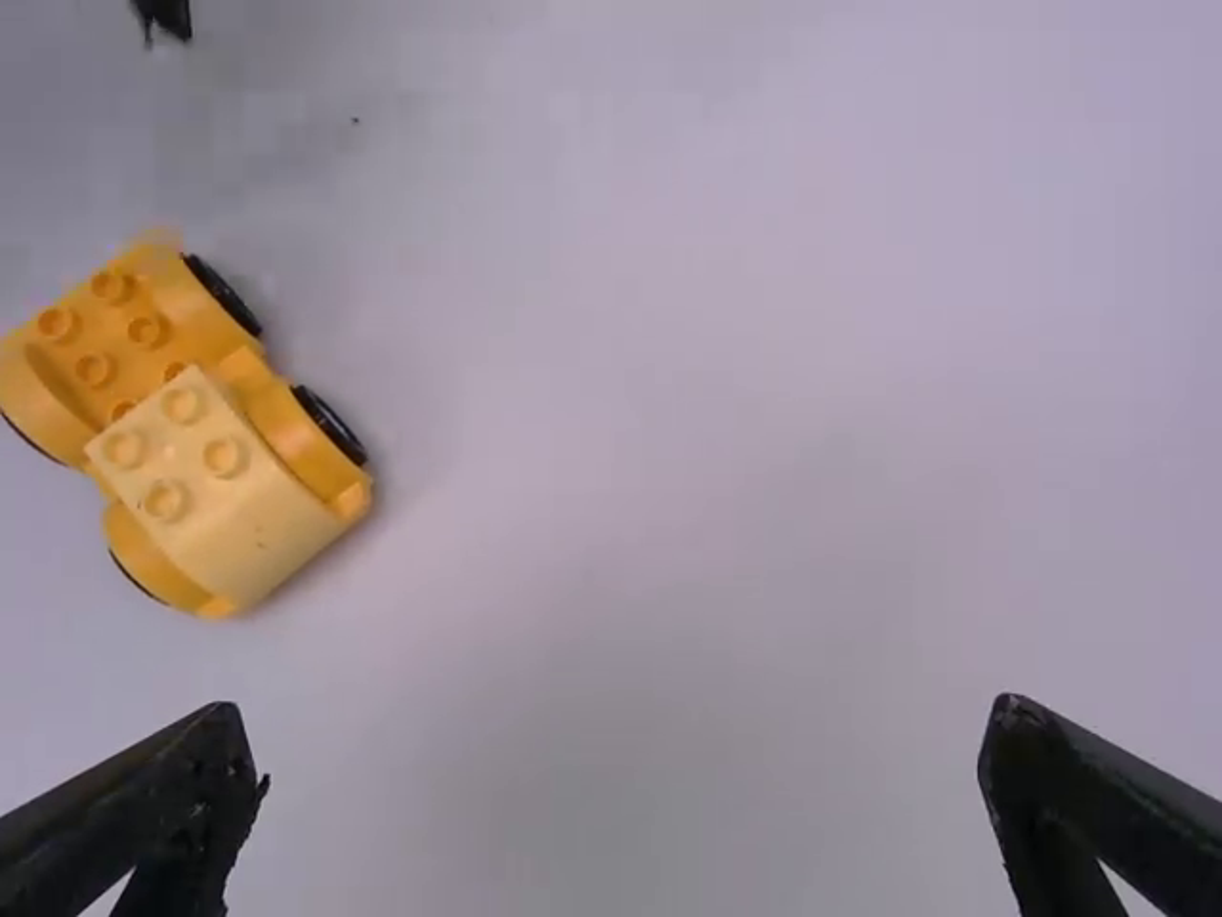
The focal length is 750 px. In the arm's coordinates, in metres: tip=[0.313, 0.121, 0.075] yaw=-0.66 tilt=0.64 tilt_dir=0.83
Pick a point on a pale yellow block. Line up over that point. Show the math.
Pale yellow block: pixel (184, 459)
Where the gripper would land: (596, 670)
Gap right in the image ≈ -0.095 m
Gap up in the image ≈ 0.051 m
Image right, in the arm's axes = (cos(yaw), sin(yaw)) = (cos(-0.66), sin(-0.66)) = (0.790, -0.613)
Image up, in the arm's axes = (-sin(yaw), cos(yaw)) = (0.613, 0.790)
Move = gap right × image right + gap up × image up = -0.095 × (0.790, -0.613) + 0.051 × (0.613, 0.790) = (-0.044, 0.099) m
Goal = tip + move = (0.313, 0.121) + (-0.044, 0.099) = (0.269, 0.220) m
Length of the move = √((-0.044)² + 0.099²) = 0.108 m
Lined up to begin with (within 0.02 m)? 0.108 ≥ 0.02, so no
